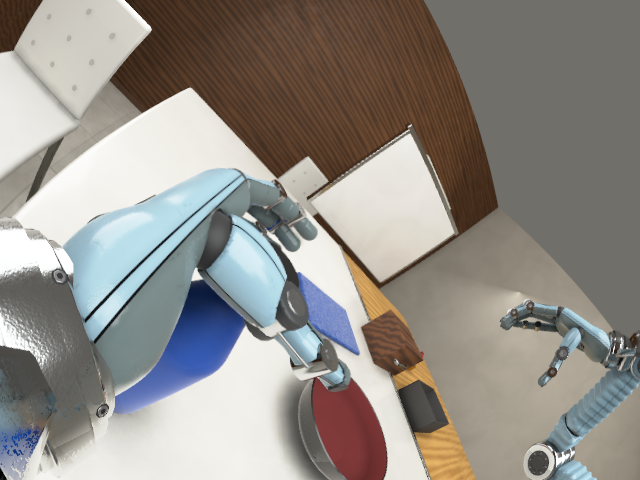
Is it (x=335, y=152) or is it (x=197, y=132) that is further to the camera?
(x=335, y=152)

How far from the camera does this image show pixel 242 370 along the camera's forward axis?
0.37 meters

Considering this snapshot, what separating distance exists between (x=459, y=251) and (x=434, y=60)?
91.53 inches

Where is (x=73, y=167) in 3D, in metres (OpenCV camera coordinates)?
(-0.339, -0.100, 0.275)

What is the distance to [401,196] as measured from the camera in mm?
1637

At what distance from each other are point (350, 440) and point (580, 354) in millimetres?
2858

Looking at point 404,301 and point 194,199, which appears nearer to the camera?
point 194,199

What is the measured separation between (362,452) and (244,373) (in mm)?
294

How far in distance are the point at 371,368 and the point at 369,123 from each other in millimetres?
2132

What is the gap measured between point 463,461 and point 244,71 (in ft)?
9.87

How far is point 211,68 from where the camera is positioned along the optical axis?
181.0cm

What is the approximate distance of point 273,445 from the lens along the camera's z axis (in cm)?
31.4

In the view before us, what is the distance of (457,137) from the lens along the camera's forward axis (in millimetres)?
2588

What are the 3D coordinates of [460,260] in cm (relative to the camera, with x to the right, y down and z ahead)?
(177.6, 25.9, 326.3)

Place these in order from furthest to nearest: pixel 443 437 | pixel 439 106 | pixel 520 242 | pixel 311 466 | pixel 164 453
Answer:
pixel 520 242
pixel 439 106
pixel 443 437
pixel 311 466
pixel 164 453

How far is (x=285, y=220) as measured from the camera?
9.09 inches

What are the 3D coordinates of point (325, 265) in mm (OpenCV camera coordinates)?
(21, 98, 1081)

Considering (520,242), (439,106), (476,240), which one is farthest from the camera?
(476,240)

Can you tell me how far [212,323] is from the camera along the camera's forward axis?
14.3cm

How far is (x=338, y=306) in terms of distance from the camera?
0.88m

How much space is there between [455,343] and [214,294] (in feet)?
10.40

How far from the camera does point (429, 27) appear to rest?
185.7 centimetres

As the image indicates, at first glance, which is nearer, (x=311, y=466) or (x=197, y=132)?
(x=311, y=466)
